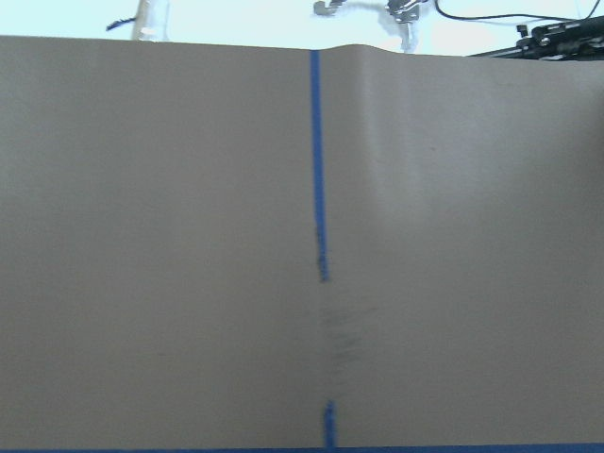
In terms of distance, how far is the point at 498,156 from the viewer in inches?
17.92

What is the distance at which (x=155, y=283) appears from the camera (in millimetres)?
401

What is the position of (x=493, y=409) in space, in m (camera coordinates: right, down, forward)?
(0.166, 0.157, 0.382)

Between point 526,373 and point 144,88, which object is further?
point 144,88

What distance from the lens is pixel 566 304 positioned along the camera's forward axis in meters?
0.412

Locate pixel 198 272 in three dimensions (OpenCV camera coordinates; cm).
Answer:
(-9.6, 4.0, 40.6)

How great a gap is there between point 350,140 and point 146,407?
31.3 cm

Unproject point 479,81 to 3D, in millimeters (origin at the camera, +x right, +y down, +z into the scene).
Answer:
(194, -162, 481)

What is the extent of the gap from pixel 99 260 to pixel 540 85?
1.618 feet

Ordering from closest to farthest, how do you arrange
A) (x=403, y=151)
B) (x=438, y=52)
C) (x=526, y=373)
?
1. (x=526, y=373)
2. (x=403, y=151)
3. (x=438, y=52)

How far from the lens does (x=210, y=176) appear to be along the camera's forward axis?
17.07 inches

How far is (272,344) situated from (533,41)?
0.509m

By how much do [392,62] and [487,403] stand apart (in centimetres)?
35.5

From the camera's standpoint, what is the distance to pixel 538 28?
1.864 ft

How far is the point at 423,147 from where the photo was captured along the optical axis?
1.490 ft

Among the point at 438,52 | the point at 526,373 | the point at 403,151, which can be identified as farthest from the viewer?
the point at 438,52

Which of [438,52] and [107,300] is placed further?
[438,52]

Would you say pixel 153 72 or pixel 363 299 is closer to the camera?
pixel 363 299

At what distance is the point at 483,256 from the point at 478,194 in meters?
0.063

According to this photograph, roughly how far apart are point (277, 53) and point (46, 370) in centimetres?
38.2

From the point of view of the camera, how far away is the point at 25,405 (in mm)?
367

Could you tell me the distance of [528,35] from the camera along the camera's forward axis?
1.901ft

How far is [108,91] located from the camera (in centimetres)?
45.5
